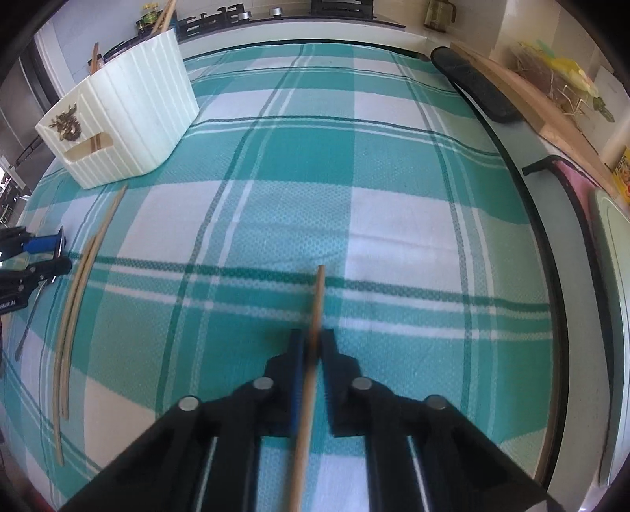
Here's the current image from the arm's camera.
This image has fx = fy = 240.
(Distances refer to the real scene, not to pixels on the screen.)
Input: The spot at pixel 395,118 and the spot at pixel 443,367: distance? Write numbers in words.
Output: Twenty-three centimetres
Input: Quick one: depth of the spot at pixel 298,99? Write numbers in words.
Output: Twenty-two centimetres
Input: Estimate, in the real 3D scene, the distance from the spot at pixel 436,187 to the spot at pixel 298,99. Write numbers in words.
Output: Eighteen centimetres
Input: what is distance of the spot at pixel 360,457 to the camera
Write numbers in words.
Output: Ten centimetres
Input: Say the depth of the spot at pixel 378,346. Write numbers in words.
Output: Twelve centimetres
